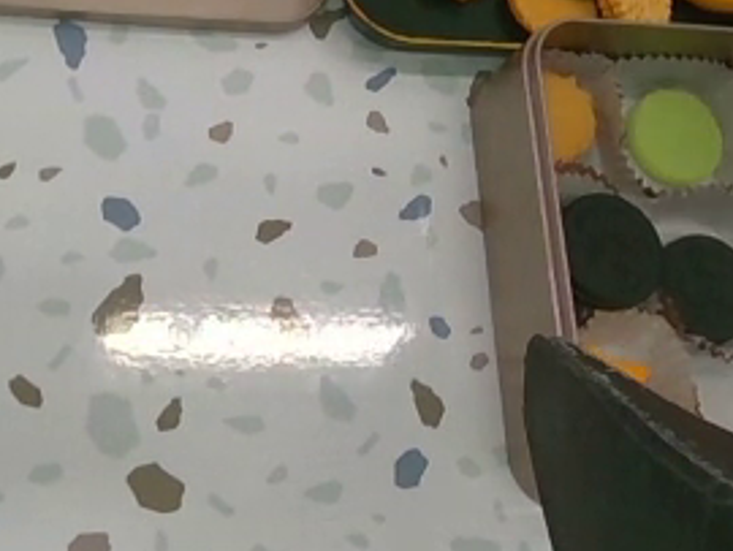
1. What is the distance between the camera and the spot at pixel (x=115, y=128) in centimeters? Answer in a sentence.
I'd estimate 40.5 cm.
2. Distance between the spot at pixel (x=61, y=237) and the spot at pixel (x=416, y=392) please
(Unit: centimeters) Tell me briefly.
14.9 cm or so.
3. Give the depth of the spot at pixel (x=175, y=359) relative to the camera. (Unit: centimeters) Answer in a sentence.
Its depth is about 39.3 cm.
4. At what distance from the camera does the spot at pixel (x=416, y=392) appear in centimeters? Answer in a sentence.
Its depth is about 41.9 cm.
